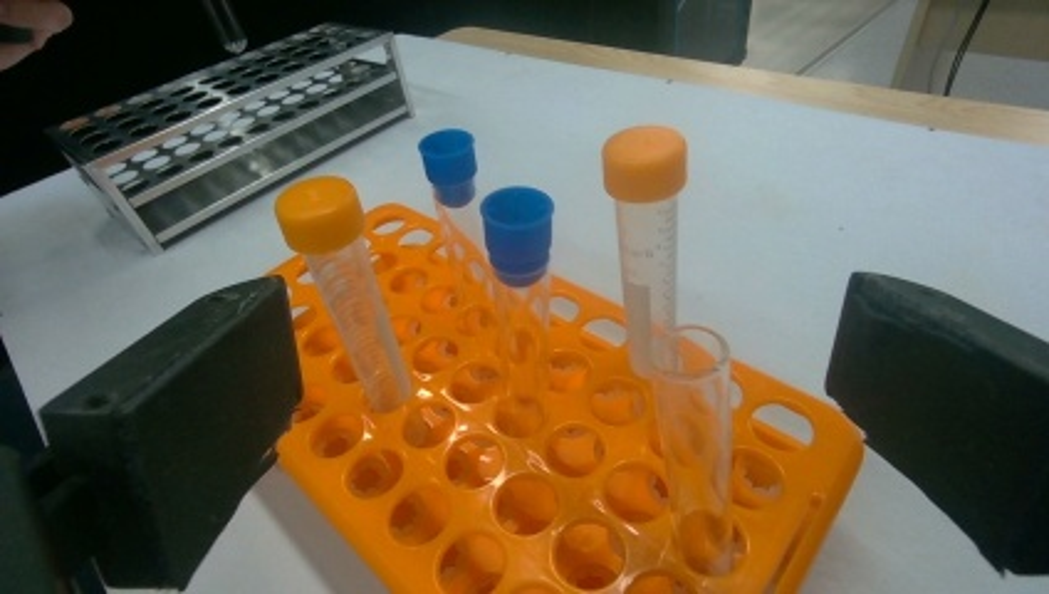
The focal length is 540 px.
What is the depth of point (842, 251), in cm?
28.4
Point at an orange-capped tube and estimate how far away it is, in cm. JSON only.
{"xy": [317, 209], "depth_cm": 13.1}
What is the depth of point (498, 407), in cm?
18.2
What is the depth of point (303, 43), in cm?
46.1
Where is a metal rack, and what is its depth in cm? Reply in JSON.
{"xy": [176, 152], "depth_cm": 38.8}
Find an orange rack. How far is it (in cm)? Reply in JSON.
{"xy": [476, 511], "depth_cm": 15.4}
